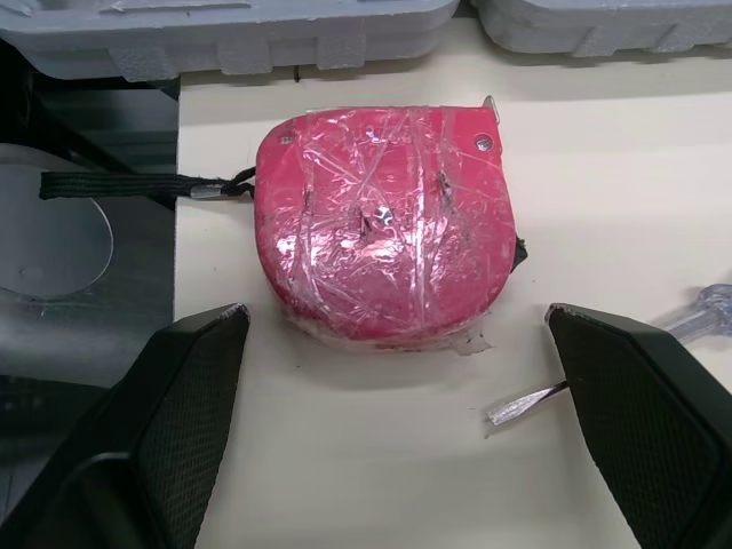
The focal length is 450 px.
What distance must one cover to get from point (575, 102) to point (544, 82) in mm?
11

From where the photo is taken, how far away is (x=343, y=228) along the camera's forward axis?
88mm

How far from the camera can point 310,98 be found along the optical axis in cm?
12.5

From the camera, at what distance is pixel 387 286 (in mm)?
85

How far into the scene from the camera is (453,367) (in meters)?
0.103

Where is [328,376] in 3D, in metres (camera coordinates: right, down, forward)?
(-0.009, 0.022, 0.101)

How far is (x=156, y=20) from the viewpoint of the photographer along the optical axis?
0.103 m

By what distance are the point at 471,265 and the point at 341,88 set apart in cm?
7.0

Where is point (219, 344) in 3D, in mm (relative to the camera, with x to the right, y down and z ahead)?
(-27, 12, 81)

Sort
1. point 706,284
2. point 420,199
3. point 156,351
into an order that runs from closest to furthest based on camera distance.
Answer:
point 156,351 → point 420,199 → point 706,284

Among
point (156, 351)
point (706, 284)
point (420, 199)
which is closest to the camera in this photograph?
point (156, 351)

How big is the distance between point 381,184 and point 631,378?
57 mm

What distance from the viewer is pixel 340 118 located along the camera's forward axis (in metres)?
0.097

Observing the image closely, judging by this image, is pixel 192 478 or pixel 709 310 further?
pixel 709 310

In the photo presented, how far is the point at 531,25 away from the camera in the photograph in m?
0.116

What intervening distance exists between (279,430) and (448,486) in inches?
1.50

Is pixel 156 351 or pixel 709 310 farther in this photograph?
pixel 709 310

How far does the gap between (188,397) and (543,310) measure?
0.264 feet

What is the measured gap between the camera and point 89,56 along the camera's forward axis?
109 millimetres

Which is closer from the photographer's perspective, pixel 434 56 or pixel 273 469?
pixel 273 469

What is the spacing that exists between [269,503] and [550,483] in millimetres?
59

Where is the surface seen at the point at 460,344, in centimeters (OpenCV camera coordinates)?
(2.2, 1.6, 10.4)

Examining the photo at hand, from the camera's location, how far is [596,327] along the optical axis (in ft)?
0.265
